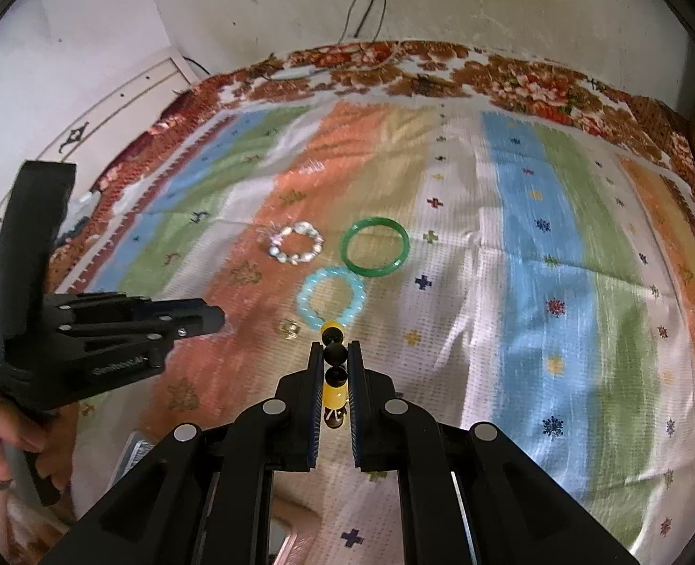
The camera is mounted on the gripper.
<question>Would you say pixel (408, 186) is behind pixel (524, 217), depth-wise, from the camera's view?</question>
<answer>yes</answer>
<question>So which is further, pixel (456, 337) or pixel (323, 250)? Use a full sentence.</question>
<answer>In terms of distance to the camera, between pixel (456, 337) and pixel (323, 250) the larger belongs to pixel (323, 250).</answer>
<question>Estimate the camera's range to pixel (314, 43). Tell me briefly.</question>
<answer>Looking through the camera, pixel (314, 43) is about 29.5 inches away.</answer>
